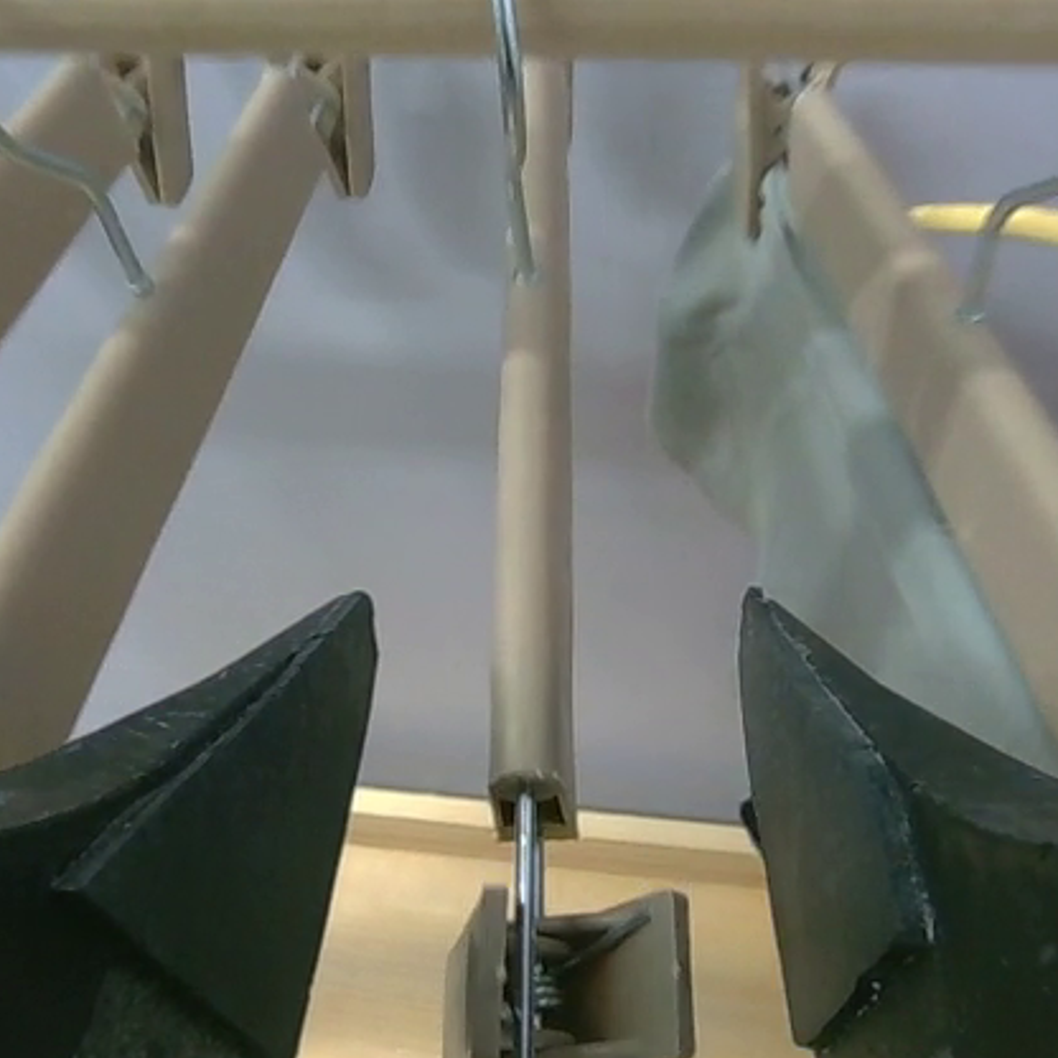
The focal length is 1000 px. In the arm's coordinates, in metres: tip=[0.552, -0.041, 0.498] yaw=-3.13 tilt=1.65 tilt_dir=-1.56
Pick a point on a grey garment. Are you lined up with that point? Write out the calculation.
Grey garment: pixel (766, 400)
Spot straight below the gripper: (550, 619)
Gap right in the picture ≈ 0.046 m
Gap up in the picture ≈ 0.090 m
Picture right, in the arm's axes = (cos(yaw), sin(yaw)) = (cos(-3.13), sin(-3.13)) = (-1.000, -0.012)
Picture up, in the arm's axes = (-sin(yaw), cos(yaw)) = (0.012, -1.000)
Move = gap right × picture right + gap up × picture up = 0.046 × (-1.000, -0.012) + 0.090 × (0.012, -1.000) = (-0.045, -0.091) m
New position = tip + move = (0.552, -0.041) + (-0.045, -0.091) = (0.507, -0.132) m
Distance to move = √((-0.045)² + (-0.091)²) = 0.102 m
Lined up (within 0.02 m)? 0.102 ≥ 0.02, so no
